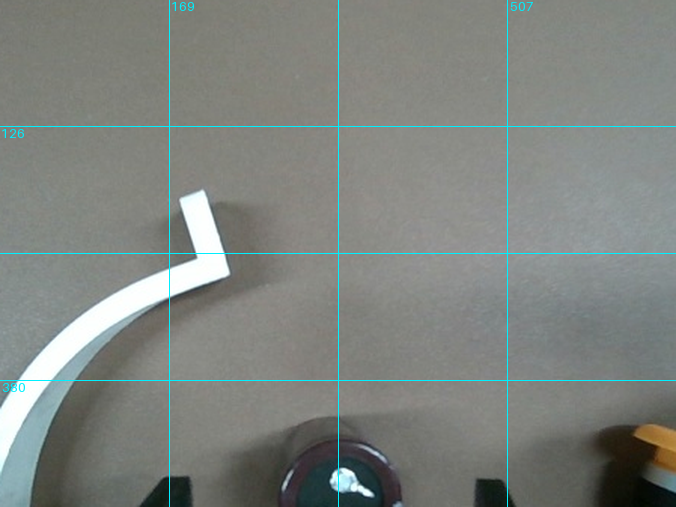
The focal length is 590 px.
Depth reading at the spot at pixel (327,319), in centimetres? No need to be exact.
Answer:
Roughly 19 centimetres
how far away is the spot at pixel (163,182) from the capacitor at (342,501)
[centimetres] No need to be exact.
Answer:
Roughly 11 centimetres
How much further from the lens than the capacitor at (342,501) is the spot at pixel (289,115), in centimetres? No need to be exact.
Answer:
Roughly 7 centimetres
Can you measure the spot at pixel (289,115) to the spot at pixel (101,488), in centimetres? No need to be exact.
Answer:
Roughly 13 centimetres
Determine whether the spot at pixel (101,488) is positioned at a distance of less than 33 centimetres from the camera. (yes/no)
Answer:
Yes
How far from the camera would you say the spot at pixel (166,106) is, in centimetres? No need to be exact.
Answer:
Roughly 19 centimetres
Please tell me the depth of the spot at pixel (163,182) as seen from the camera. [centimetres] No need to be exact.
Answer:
Roughly 19 centimetres
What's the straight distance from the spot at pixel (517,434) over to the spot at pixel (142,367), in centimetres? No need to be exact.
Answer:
Roughly 12 centimetres
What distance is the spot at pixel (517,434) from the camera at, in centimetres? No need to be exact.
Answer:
Roughly 18 centimetres
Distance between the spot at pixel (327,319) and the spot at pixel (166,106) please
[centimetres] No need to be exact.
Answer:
Roughly 9 centimetres
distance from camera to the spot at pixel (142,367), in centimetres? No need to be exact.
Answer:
Roughly 18 centimetres
